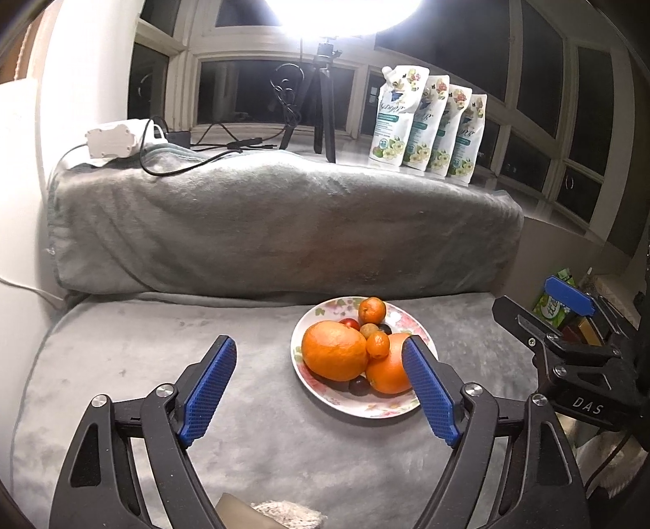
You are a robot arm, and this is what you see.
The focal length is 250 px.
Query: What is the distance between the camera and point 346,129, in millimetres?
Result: The depth is 962 mm.
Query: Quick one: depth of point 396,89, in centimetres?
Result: That's 40.9 cm.
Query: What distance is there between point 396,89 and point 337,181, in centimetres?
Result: About 31.1 cm apart.
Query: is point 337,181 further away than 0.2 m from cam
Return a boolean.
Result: True
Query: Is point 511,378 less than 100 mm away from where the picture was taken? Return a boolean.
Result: False
